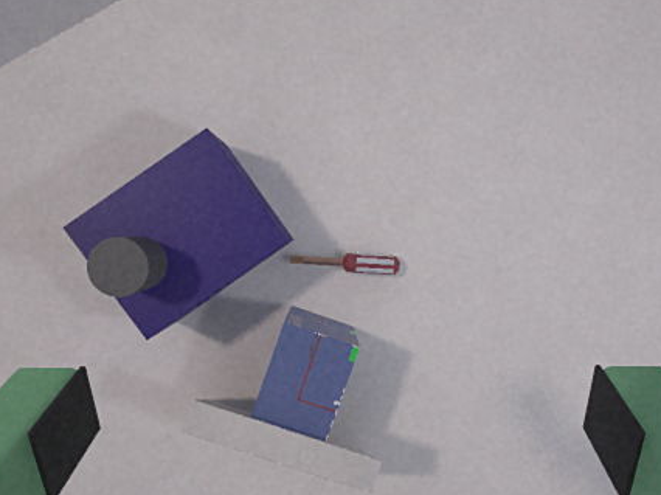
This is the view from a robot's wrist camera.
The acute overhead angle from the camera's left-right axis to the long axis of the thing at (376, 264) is 3°.
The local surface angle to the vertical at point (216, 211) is 90°.
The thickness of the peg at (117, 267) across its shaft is 0.03 m.
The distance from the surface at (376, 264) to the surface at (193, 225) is 0.14 m.
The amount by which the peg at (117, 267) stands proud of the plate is 0.04 m.
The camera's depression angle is 88°.
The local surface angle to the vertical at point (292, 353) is 90°.
